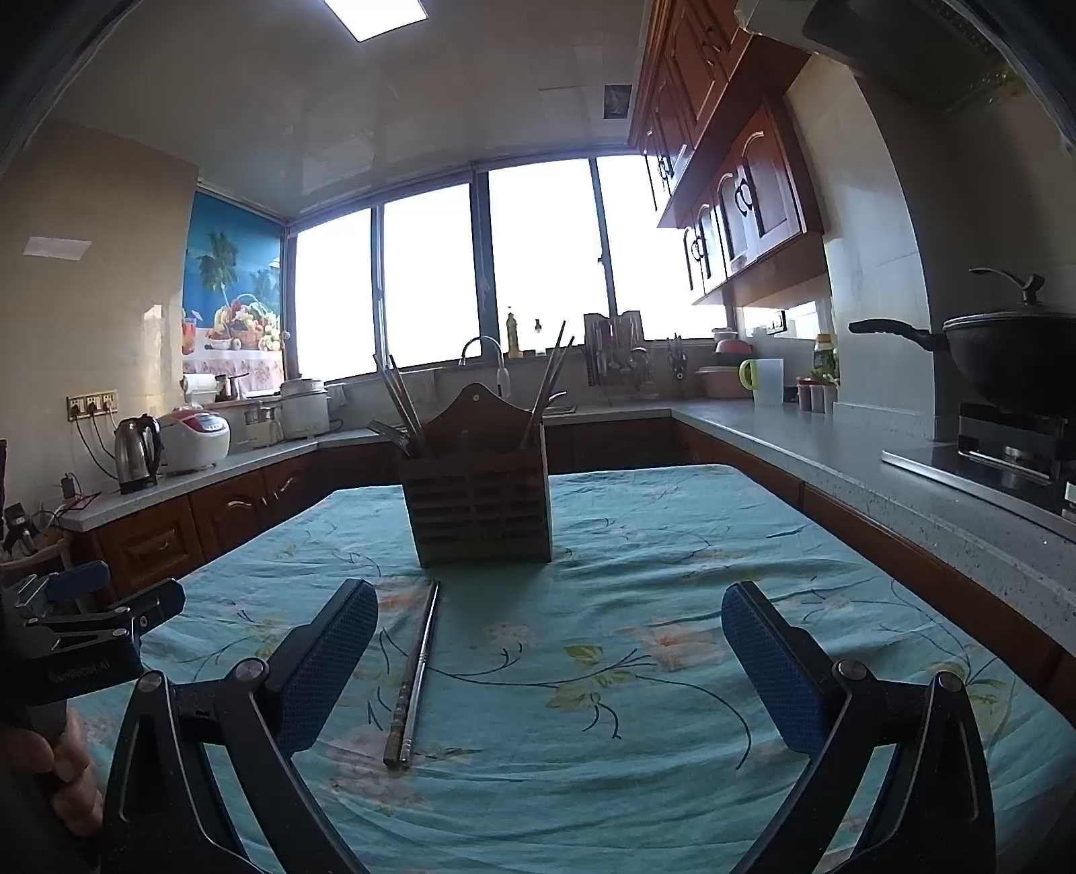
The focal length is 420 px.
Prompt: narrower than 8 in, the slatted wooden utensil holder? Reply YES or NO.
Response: YES

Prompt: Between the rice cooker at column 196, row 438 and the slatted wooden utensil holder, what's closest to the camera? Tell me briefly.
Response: The slatted wooden utensil holder sits closer.

